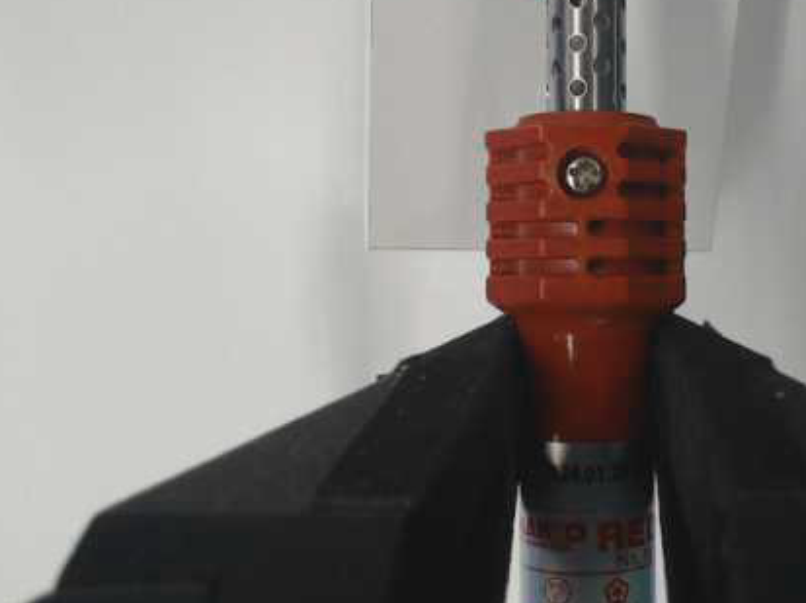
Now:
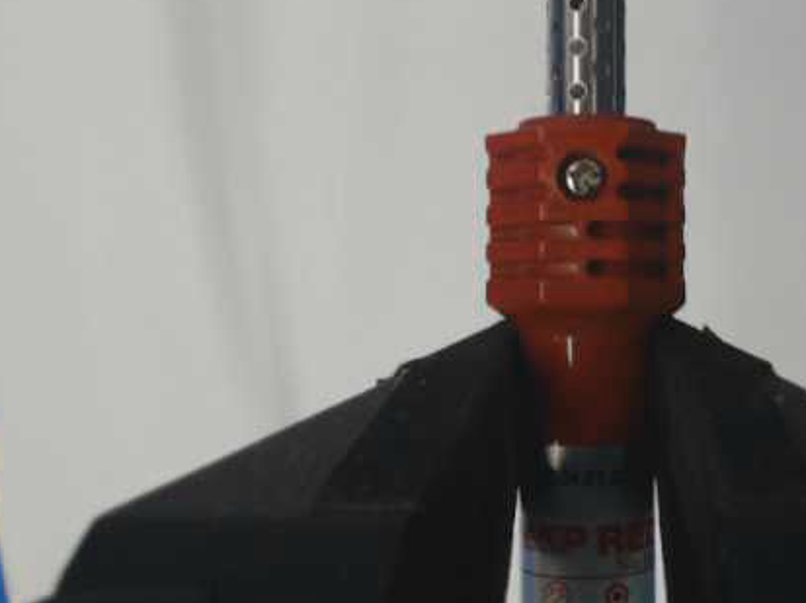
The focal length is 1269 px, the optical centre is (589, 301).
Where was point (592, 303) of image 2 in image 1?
moved
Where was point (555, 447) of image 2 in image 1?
moved
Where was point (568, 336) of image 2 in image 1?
moved
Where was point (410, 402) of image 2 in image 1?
on the gripper
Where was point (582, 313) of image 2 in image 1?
moved
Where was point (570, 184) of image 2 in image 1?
moved
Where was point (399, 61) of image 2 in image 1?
hidden
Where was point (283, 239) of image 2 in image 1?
out of view
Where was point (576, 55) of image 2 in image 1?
moved
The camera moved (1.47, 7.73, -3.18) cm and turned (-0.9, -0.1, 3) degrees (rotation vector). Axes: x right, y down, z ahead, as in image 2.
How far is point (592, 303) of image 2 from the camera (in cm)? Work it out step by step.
In image 1: it moved, so can't triangulate
Depth by eye ≈ 14.5 cm
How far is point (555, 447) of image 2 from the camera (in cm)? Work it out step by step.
In image 1: it moved, so can't triangulate
Depth by eye ≈ 14.9 cm
